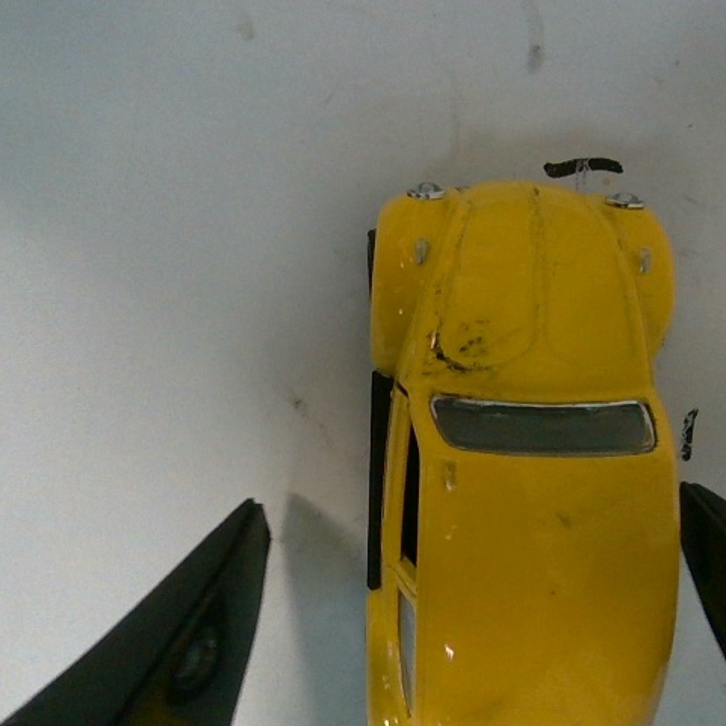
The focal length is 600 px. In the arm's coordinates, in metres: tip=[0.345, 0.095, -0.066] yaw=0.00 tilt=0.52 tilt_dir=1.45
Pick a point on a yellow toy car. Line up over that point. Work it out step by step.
Yellow toy car: at (524, 533)
Where the gripper would land: (442, 505)
Gap right in the picture ≈ 0.007 m
Gap up in the picture ≈ 0.001 m
Picture right, in the arm's axes = (cos(yaw), sin(yaw)) = (cos(0.00), sin(0.00)) = (1.000, 0.000)
Picture up, in the arm's axes = (-sin(yaw), cos(yaw)) = (0.000, 1.000)
Move = gap right · picture right + gap up · picture up = 0.007 · (1.000, 0.000) + 0.001 · (0.000, 1.000) = (0.007, 0.001) m
New position = tip + move = (0.345, 0.095) + (0.007, 0.001) = (0.352, 0.096) m
Distance to move = √(0.007² + 0.001²) = 0.007 m
Lined up before moving (within 0.02 m)? 0.007 < 0.02, so yes
